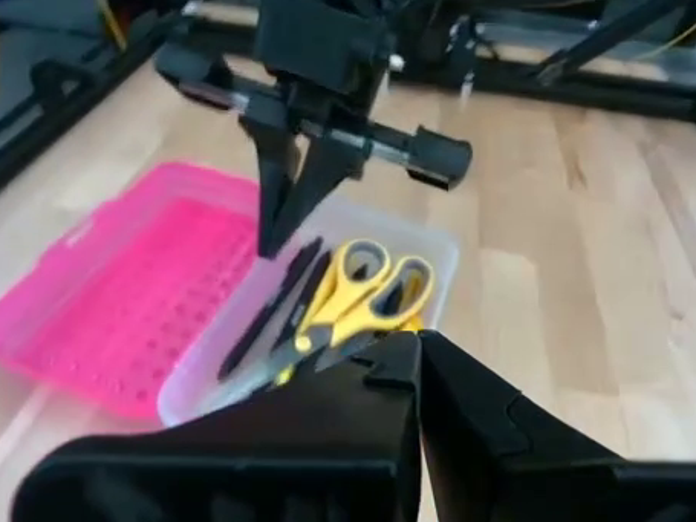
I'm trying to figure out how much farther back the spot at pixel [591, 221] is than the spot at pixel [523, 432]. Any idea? 40.6 cm
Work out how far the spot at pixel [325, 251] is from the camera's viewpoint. 40.5 cm
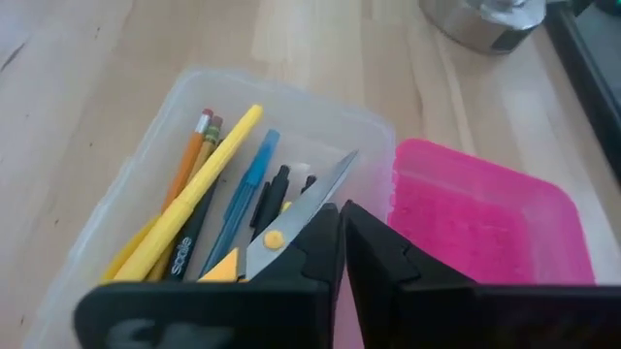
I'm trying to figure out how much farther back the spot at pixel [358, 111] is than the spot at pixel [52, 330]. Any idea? 10.4 cm
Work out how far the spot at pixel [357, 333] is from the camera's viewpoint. 15.9 cm
